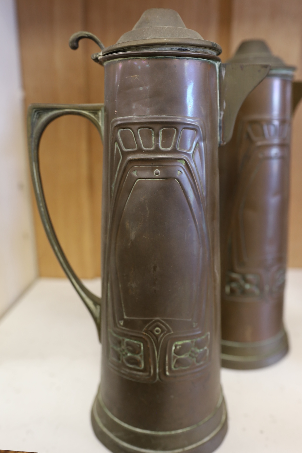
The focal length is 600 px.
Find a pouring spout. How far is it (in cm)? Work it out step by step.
Position in the image: (236, 92)
Opposite edges: (220, 144), (247, 64)
Size in pixels = sqrt((247 - 220)^2 + (144 - 64)^2) = 84 px
True size: about 7.0 cm
Depth = focal length * true size / size in pixels = 600 * 7.0 / 84 = 50.0 cm
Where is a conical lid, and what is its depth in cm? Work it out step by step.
Position in the image: (161, 33)
Opposite edges: (103, 49), (219, 45)
Size in pixels = sqrt((219 - 103)^2 + (49 - 45)^2) = 116 px
True size: about 9.0 cm
Depth = focal length * true size / size in pixels = 600 * 9.0 / 116 = 46.6 cm
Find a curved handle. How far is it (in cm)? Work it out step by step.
Position in the image: (34, 138)
Opposite edges: (50, 103), (99, 337)
Size in pixels = sqrt((99 - 50)^2 + (337 - 103)^2) = 239 px
True size: about 20.4 cm
Depth = focal length * true size / size in pixels = 600 * 20.4 / 239 = 51.2 cm
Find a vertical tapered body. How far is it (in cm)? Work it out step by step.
Position in the image: (255, 226)
Opposite edges: (239, 47), (248, 367)
Size in pixels = sqrt((248 - 239)^2 + (367 - 47)^2) = 320 px
True size: about 33.5 cm
Depth = focal length * true size / size in pixels = 600 * 33.5 / 320 = 62.8 cm
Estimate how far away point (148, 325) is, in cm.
49.3
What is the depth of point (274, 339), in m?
0.662
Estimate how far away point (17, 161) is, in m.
0.817
